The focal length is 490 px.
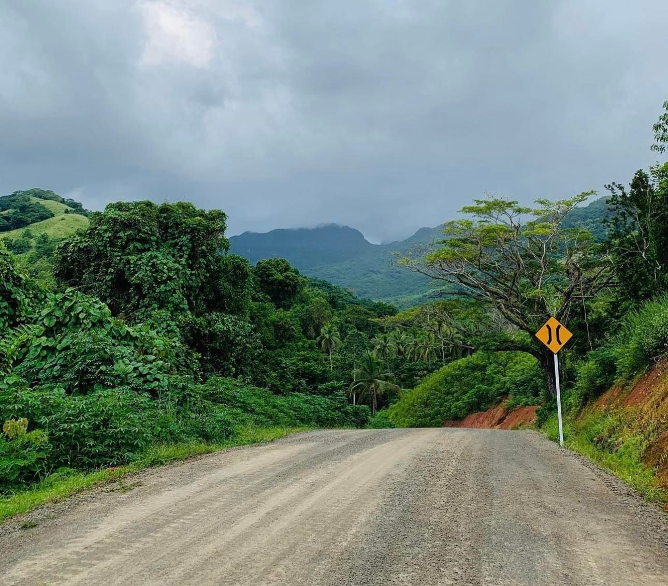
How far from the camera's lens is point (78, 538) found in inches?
163

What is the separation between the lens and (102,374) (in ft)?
32.6

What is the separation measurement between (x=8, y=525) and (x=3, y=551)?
30.7 inches

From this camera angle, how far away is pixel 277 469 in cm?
703

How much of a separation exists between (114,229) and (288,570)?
16.1 metres

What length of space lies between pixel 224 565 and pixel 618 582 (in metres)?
2.70

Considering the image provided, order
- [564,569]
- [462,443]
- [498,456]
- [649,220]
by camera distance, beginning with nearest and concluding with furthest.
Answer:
[564,569] < [498,456] < [462,443] < [649,220]

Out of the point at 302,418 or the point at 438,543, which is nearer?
the point at 438,543

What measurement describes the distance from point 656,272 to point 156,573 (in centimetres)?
1590

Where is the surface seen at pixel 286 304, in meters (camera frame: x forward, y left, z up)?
(64.75, 6.39, -1.55)

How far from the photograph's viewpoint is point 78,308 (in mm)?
11469

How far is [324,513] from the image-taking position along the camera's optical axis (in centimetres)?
474

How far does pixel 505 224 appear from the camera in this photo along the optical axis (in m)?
19.2

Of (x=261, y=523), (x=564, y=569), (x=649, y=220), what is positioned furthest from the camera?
(x=649, y=220)

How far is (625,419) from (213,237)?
15.3 meters

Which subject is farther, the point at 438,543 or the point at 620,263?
the point at 620,263

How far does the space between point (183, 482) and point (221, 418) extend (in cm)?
452

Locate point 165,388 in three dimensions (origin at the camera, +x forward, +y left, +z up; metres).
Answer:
(10.21, 3.54, -2.01)

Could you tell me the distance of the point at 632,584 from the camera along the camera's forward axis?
10.6ft

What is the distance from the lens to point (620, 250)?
1681 centimetres

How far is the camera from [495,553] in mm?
3686

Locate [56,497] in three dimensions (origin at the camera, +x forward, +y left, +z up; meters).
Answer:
(5.48, 3.14, -2.31)
